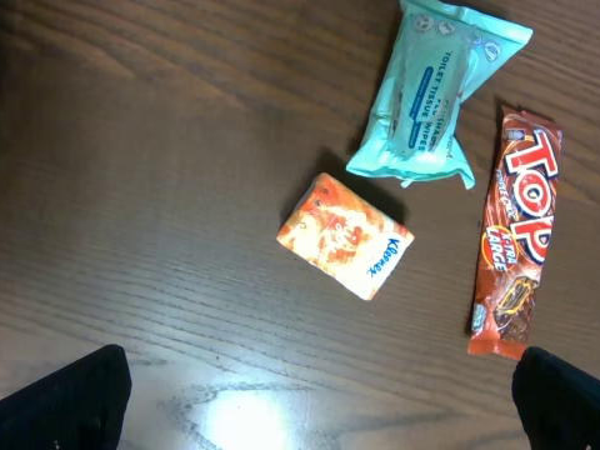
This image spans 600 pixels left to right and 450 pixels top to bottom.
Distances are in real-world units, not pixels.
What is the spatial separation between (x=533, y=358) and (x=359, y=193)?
0.206 m

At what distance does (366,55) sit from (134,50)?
0.153 meters

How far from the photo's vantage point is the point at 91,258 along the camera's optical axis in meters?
0.277

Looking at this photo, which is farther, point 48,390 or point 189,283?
point 189,283

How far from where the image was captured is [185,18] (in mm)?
267

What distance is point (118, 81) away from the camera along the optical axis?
0.268m

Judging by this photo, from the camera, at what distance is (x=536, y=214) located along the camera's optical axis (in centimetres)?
27.9

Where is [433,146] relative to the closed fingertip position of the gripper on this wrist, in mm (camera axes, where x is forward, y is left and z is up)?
(146, -77, 81)

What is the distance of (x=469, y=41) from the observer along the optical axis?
9.42 inches

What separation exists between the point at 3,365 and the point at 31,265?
7.1cm

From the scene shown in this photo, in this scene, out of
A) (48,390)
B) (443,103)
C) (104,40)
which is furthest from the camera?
(104,40)

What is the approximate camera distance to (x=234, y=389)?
29.2cm

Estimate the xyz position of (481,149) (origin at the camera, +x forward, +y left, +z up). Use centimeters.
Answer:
(28.8, -13.2, 5.5)

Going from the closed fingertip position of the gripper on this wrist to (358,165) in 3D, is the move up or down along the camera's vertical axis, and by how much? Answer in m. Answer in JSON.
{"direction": "up", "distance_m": 0.072}

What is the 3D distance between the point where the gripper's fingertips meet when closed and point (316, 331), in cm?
20.2

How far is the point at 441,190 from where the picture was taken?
289 mm

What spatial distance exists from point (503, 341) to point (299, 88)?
0.231 m

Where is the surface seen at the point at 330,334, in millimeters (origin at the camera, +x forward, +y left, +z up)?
(293, -22, -79)

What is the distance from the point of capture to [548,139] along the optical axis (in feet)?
0.917

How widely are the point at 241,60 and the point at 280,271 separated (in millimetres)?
145

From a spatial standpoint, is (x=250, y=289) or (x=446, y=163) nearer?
(x=446, y=163)

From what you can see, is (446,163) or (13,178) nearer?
(446,163)

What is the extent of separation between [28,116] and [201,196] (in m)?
0.119

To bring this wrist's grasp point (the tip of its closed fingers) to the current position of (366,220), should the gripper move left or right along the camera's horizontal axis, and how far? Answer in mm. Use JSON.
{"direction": "right", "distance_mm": 39}

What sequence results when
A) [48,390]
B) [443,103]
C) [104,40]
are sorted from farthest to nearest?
[104,40] → [443,103] → [48,390]

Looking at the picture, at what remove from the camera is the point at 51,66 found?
265 mm

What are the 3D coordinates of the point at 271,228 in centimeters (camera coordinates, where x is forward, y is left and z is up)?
(28.3, 1.9, -0.2)
